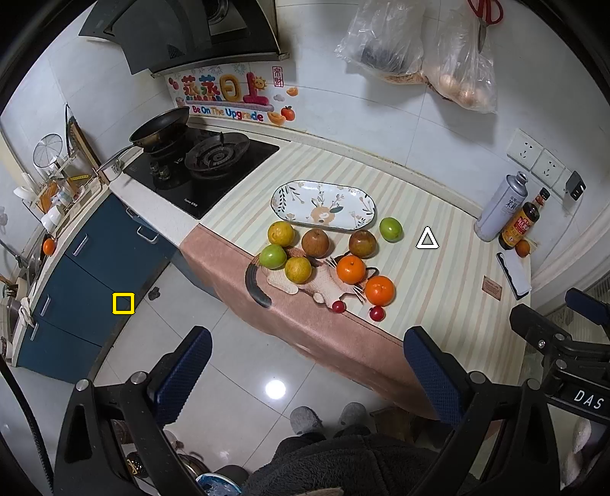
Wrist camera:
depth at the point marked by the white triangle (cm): 57.2
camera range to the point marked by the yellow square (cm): 115.2
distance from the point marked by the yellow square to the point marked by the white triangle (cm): 165.4
